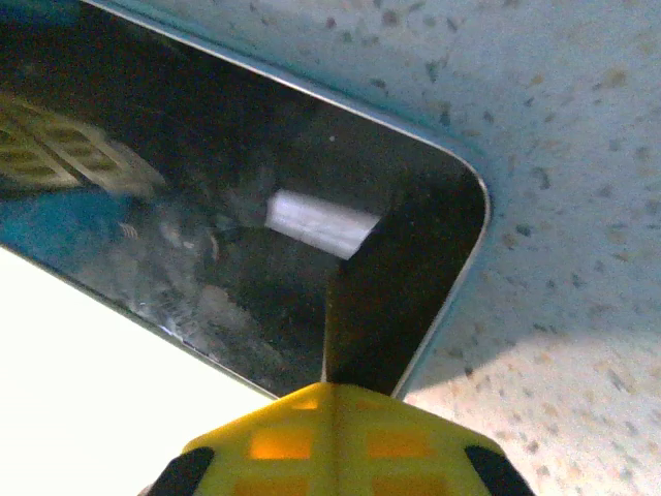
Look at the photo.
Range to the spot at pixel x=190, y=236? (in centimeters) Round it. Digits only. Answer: 9
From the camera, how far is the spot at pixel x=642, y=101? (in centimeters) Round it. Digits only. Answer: 6
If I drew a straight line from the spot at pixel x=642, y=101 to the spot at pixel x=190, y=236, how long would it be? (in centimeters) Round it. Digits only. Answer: 9
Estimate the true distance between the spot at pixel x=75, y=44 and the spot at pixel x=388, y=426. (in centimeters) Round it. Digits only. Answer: 10
